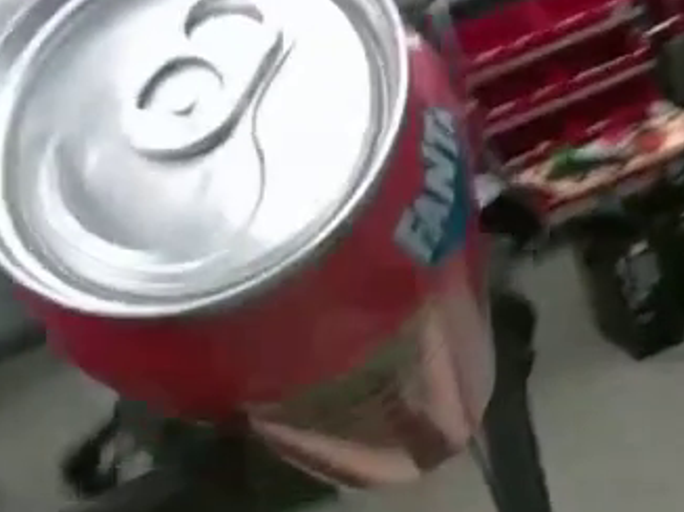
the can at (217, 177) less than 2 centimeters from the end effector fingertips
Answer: No
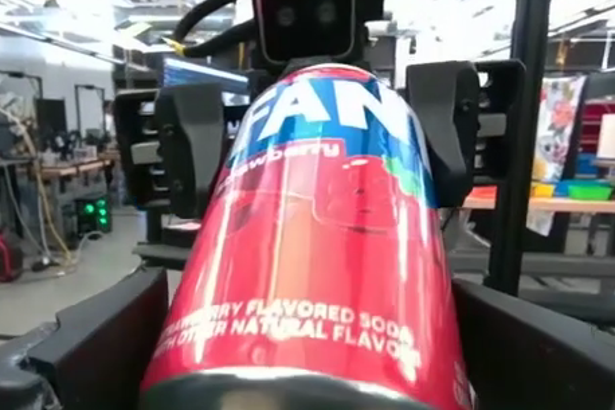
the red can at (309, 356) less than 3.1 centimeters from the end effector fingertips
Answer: No
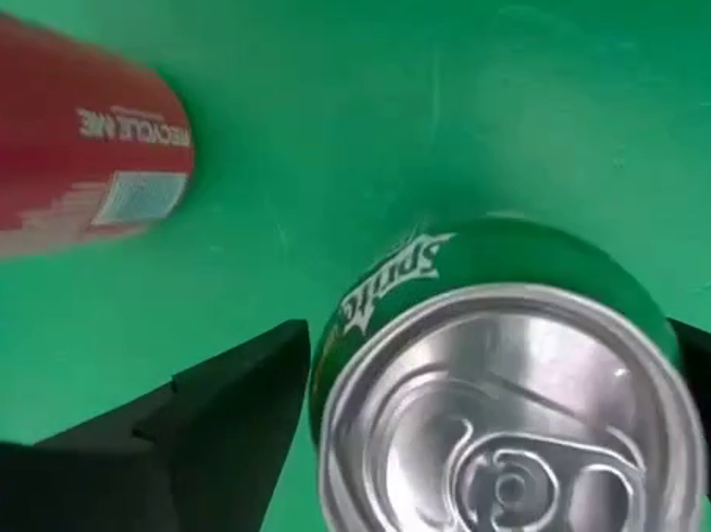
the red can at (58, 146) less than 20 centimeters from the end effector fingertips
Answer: Yes
